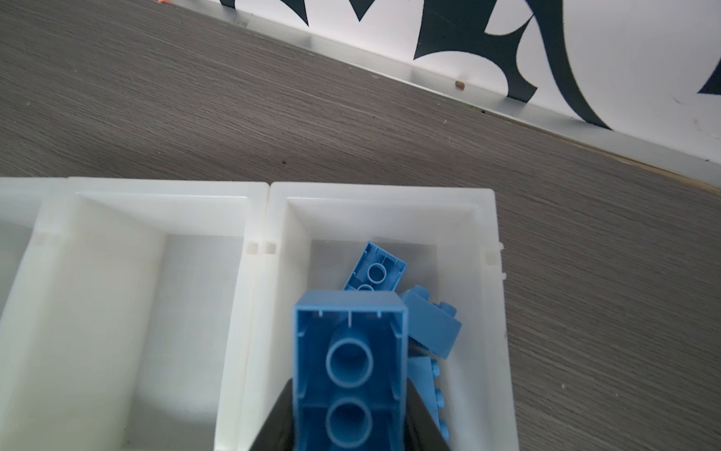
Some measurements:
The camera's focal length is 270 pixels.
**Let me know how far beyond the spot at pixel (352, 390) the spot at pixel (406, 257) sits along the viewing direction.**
0.138 m

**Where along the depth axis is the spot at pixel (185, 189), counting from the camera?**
0.149 m

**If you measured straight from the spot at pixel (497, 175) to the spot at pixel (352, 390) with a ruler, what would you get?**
0.219 m

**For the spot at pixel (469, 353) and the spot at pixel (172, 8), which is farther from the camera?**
The spot at pixel (172, 8)

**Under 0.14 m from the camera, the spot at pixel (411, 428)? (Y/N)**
Y

